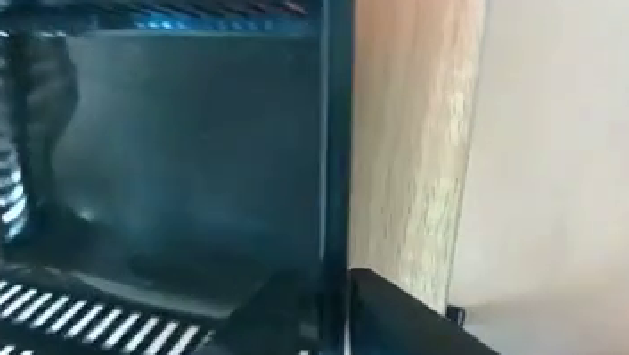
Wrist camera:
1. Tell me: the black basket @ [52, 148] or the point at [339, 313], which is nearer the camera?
Comparing the black basket @ [52, 148] with the point at [339, 313], the nearer to the camera is the point at [339, 313].
